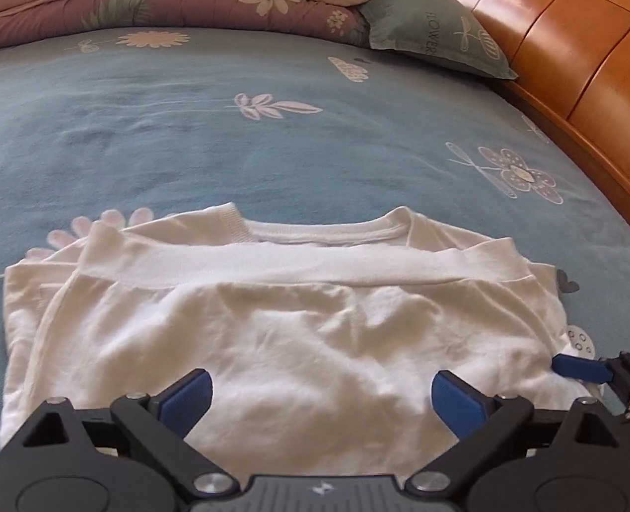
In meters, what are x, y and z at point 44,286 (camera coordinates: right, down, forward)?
(-0.169, 0.015, 0.185)

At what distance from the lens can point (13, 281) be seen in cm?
17.9

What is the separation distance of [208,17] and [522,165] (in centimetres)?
72.9

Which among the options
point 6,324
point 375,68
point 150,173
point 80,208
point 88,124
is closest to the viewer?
point 6,324

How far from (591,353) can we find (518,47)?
92.7cm

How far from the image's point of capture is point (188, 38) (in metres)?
0.621

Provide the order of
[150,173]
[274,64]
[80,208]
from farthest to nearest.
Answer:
1. [274,64]
2. [150,173]
3. [80,208]

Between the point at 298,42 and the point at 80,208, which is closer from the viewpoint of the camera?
the point at 80,208

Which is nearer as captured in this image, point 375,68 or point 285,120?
point 285,120

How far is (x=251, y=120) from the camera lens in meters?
0.409

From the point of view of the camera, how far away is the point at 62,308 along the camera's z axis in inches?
6.78

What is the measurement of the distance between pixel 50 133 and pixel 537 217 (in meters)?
0.611

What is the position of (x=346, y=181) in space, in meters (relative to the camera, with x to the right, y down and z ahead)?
(0.031, -0.074, 0.359)

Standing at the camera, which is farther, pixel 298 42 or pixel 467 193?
pixel 298 42

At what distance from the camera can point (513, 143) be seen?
625mm

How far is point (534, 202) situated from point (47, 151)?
61.6 cm

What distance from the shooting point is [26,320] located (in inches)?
6.62

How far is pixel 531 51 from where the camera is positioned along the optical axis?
0.780 meters

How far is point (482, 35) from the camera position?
0.803m

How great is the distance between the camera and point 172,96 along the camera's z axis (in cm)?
42.3

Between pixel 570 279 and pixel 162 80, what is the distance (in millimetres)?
590

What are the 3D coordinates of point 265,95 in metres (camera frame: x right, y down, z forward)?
(-0.067, -0.218, 0.467)

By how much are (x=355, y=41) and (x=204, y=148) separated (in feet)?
2.197
